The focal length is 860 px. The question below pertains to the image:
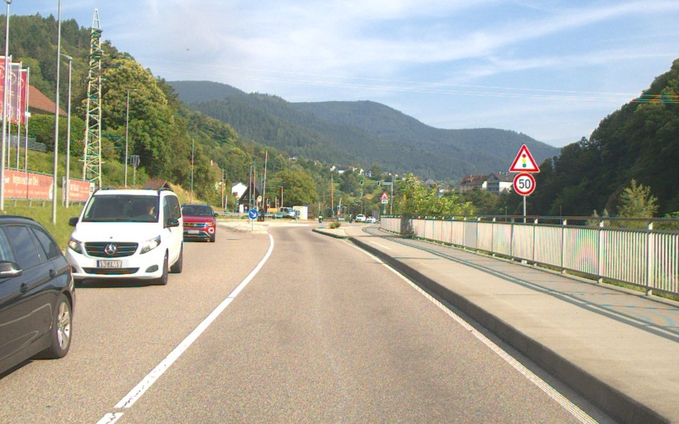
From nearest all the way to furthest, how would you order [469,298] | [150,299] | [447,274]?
1. [469,298]
2. [150,299]
3. [447,274]

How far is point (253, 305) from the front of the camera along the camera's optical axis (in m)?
13.4

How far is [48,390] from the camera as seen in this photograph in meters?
7.25

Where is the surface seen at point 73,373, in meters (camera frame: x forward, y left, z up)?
(7.95, 2.45, -1.42)

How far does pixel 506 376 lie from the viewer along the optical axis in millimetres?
7938

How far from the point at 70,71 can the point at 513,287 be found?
26.0m

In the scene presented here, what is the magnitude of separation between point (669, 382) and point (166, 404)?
13.0ft

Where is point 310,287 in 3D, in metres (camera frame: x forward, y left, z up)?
(16.72, 0.56, -1.40)

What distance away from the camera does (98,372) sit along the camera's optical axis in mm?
7990

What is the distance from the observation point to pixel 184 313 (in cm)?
1237

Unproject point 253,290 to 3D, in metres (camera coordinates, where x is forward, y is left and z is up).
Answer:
(15.74, 1.58, -1.37)

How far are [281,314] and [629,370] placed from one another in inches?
237

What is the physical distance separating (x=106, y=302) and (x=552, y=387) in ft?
27.4

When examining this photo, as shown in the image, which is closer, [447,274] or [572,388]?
[572,388]

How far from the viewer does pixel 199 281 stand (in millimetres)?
17474

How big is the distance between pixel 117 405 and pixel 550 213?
14.7 meters

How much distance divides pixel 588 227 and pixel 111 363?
1126 centimetres

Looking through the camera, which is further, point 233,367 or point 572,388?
point 233,367

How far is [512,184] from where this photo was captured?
2301 cm

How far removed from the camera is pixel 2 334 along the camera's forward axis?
22.9 ft

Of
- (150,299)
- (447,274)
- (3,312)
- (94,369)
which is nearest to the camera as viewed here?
(3,312)

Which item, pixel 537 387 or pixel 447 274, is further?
pixel 447 274

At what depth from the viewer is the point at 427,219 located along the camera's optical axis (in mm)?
39956
